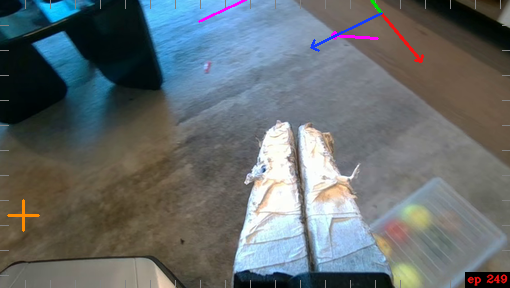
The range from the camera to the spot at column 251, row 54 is 1135 mm.
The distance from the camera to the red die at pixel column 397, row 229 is 633 mm.
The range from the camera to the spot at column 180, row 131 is 946 mm.
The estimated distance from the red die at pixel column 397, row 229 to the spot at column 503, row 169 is 392 mm.
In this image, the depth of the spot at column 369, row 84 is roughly 977 mm.
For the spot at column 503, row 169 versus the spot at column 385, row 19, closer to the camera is the spot at column 503, row 169.
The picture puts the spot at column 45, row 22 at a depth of 579 mm.
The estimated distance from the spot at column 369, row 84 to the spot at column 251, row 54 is 460 mm.
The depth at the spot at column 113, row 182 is 860 mm.
